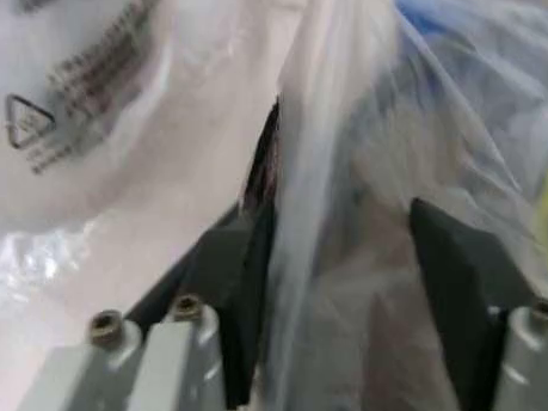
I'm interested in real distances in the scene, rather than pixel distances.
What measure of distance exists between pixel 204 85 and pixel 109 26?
0.08m

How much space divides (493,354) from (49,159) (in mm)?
184

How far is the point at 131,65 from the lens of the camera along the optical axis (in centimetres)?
20.6

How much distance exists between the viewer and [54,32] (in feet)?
0.56

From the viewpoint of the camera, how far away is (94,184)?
0.673 feet

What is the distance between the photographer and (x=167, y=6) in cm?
22.0

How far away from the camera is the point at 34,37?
0.16m

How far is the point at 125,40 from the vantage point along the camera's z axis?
0.651 feet

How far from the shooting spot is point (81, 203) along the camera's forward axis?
0.661 ft

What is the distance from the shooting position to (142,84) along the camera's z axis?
0.706 feet

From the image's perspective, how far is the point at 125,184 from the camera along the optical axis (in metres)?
0.22

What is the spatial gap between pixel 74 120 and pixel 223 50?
0.12 m

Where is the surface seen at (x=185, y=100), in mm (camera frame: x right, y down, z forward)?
(-54, -48, 248)

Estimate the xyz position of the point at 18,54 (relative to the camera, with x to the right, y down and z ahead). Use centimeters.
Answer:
(-9.9, -4.4, 16.2)

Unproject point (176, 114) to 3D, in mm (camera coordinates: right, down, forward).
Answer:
(-59, -41, 243)
